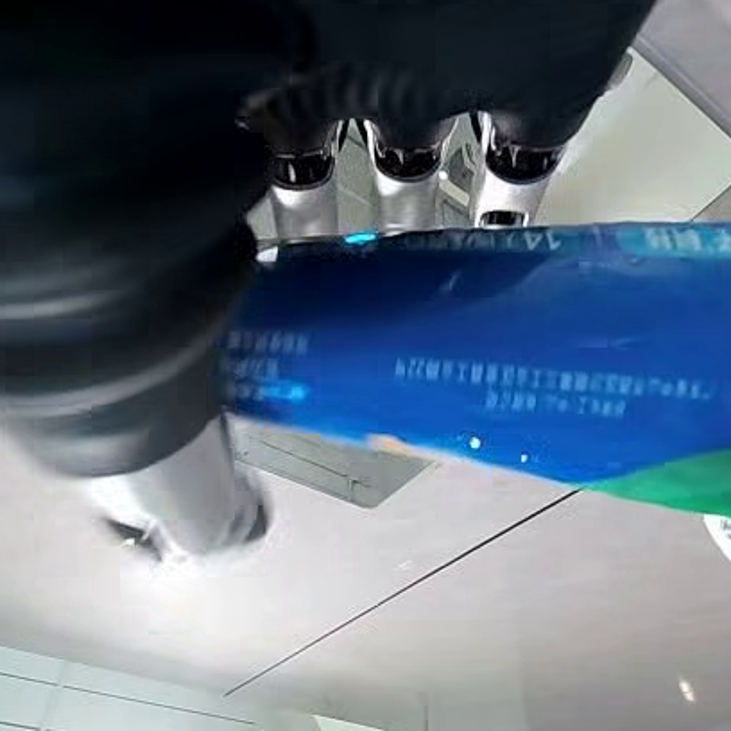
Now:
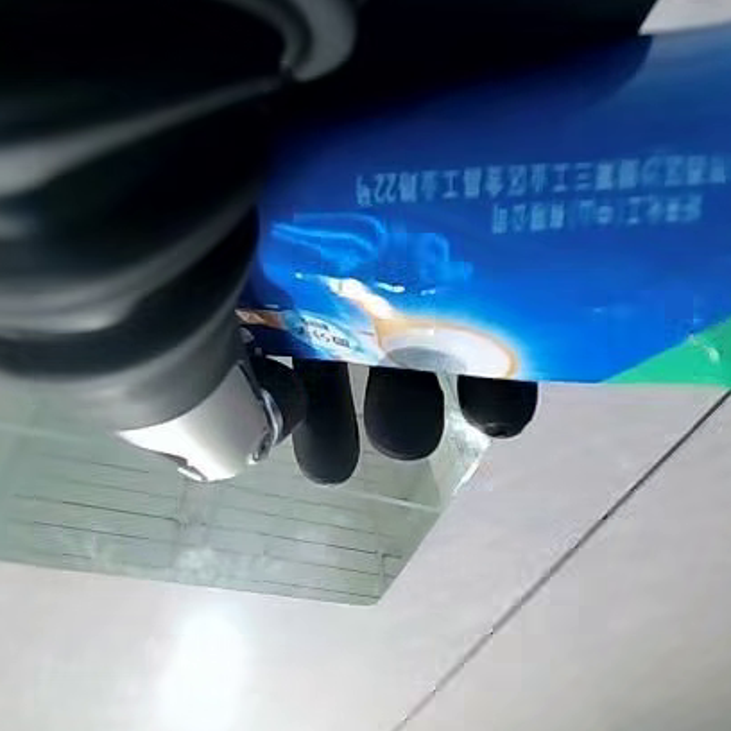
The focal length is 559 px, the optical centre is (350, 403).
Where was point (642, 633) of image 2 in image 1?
[584, 590]
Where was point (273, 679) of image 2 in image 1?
[253, 552]
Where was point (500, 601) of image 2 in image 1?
[475, 532]
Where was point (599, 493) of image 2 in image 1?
hidden
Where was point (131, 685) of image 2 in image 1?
hidden
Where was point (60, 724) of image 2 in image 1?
[51, 547]
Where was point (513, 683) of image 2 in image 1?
[459, 607]
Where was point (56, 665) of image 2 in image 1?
[66, 492]
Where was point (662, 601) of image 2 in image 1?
[612, 566]
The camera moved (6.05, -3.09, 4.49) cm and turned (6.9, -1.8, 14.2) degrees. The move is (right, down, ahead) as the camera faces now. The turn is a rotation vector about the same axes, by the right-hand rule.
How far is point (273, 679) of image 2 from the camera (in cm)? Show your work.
Same point in image 1: (253, 552)
Lens distortion: small
With the camera's turn undone = (253, 552) rotated by (-6.9, 1.8, -14.2) degrees = (317, 644)
Parallax in x = 317 - 273 = 44 px
Pixels from centre = 317 - 350 = -33 px
Depth = (focal length * move right - pixels from centre * move ahead) / parallax = (559 * 6.05 - (-33) * 4.49) / 44 = (3381.95 - (-148.17)) / 44 = 3530.12 / 44 = 80.2 cm
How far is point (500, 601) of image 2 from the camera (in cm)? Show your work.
Same point in image 1: (475, 532)
Lens distortion: small
With the camera's turn undone = (475, 532) rotated by (-6.9, 1.8, -14.2) degrees = (535, 567)
Parallax in x = 535 - 500 = 35 px
Pixels from centre = 535 - 350 = 185 px
Depth = (focal length * move right - pixels from centre * move ahead) / parallax = (559 * 6.05 - 185 * 4.49) / 35 = (3381.95 - 830.65) / 35 = 2551.3 / 35 = 72.9 cm
